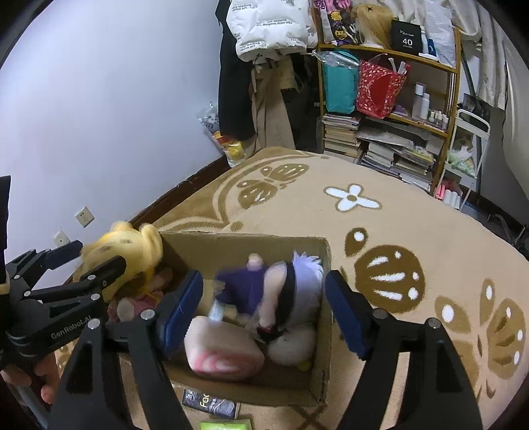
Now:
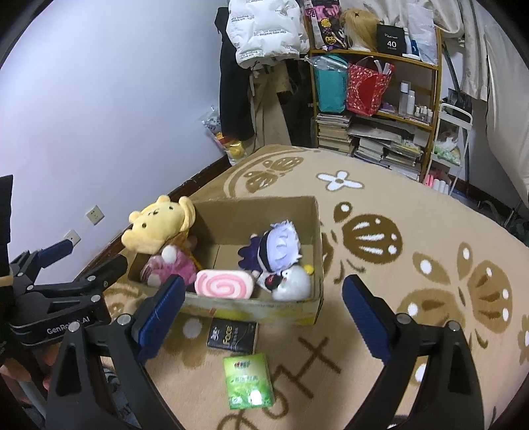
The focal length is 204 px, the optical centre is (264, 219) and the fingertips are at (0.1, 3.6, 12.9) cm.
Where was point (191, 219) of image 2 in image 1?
[157, 256]
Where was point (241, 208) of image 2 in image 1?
[222, 244]
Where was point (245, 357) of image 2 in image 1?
[226, 424]
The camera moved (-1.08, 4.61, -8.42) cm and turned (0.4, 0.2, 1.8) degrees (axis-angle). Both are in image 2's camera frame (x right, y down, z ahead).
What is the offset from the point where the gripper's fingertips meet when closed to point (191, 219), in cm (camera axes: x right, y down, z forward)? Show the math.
Match in image 1: (157, 256)
Lens distortion: too large to triangulate
Estimated depth ≈ 27.9 cm
Right of the camera ≈ -10.3 cm
Down from the camera ≈ -0.1 cm
Offset = (right, down, depth) - fingertips = (-10.3, -0.1, 27.9) - (0.1, 3.6, 12.9) = (-10.4, -3.7, 15.0) cm
Would closing now pinch that exact spot? no
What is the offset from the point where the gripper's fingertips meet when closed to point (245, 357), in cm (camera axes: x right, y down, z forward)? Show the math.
Match in image 1: (226, 424)
Lens distortion: too large to triangulate
Estimated depth ≈ 20.7 cm
Right of the camera ≈ -2.2 cm
Down from the camera ≈ 16.8 cm
Offset = (right, down, depth) - fingertips = (-2.2, 16.8, 20.7) - (0.1, 3.6, 12.9) = (-2.3, 13.2, 7.8) cm
Would closing now pinch that exact spot? no
